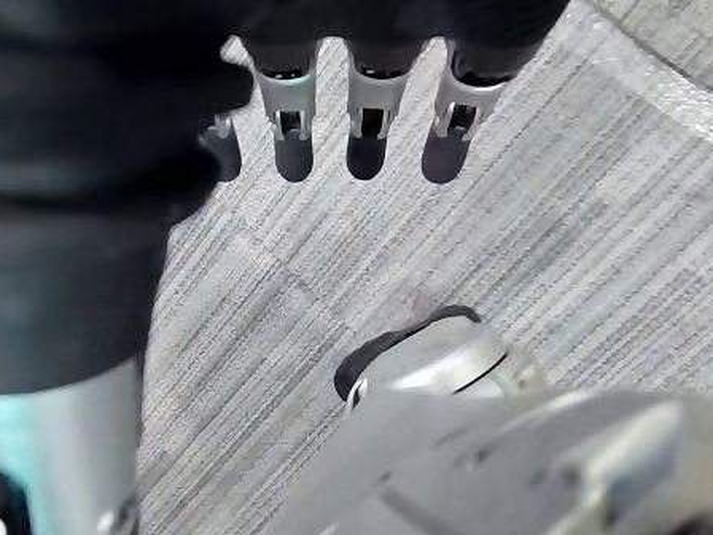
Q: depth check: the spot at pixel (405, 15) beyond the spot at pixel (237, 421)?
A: no
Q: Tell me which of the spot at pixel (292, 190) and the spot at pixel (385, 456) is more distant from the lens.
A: Of the pair the spot at pixel (292, 190) and the spot at pixel (385, 456), the one farther out is the spot at pixel (292, 190).
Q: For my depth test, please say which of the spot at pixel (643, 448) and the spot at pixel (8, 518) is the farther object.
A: Looking at the spot at pixel (643, 448) and the spot at pixel (8, 518), the one further back is the spot at pixel (643, 448).
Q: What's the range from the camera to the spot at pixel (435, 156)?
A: Along the camera's viewing axis, the spot at pixel (435, 156) is 0.173m out.
